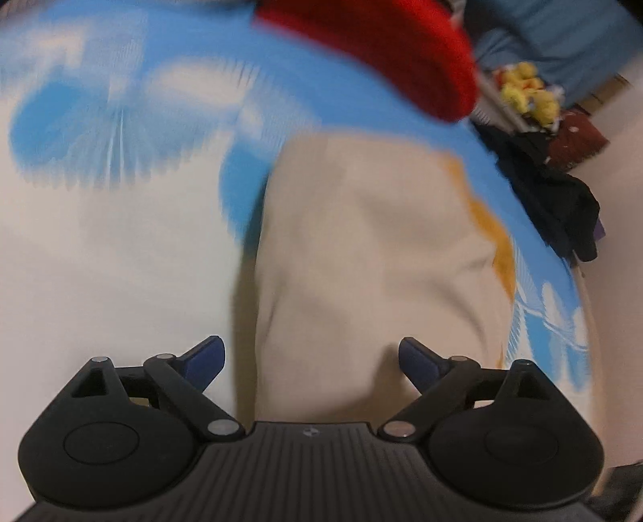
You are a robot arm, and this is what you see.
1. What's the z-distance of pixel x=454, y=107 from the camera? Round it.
Approx. 59 centimetres
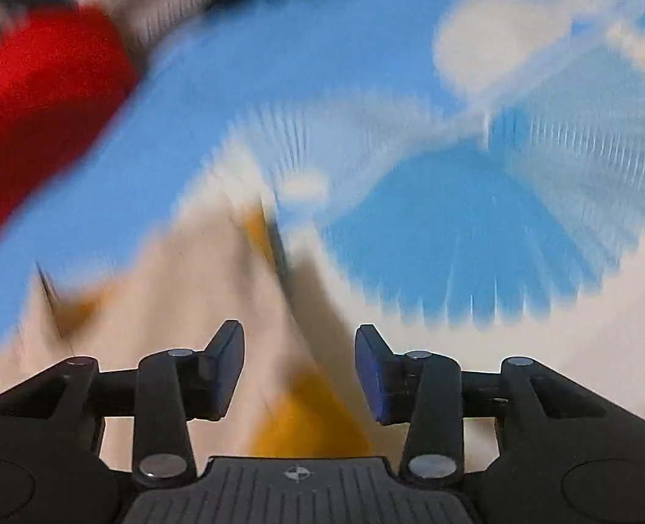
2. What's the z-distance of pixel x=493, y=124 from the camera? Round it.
Approx. 28 centimetres
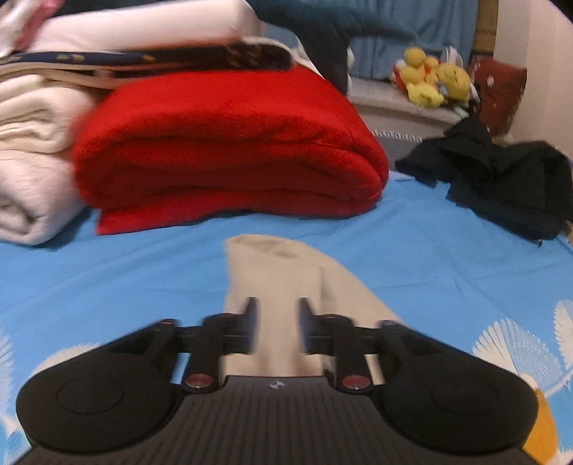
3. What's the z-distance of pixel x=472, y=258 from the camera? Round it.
Approx. 43 centimetres
